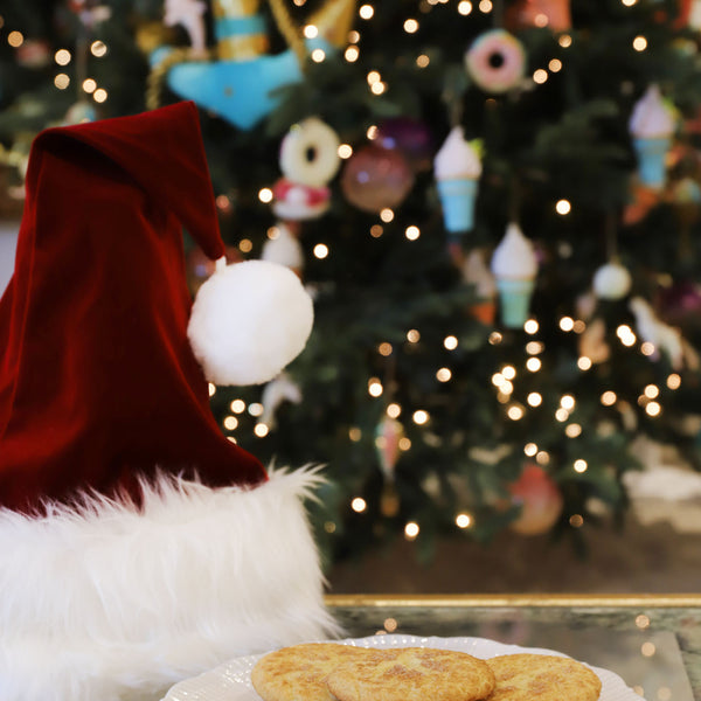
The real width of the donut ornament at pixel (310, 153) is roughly 0.3 ft.
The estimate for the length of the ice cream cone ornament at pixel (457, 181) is 0.5 ft.
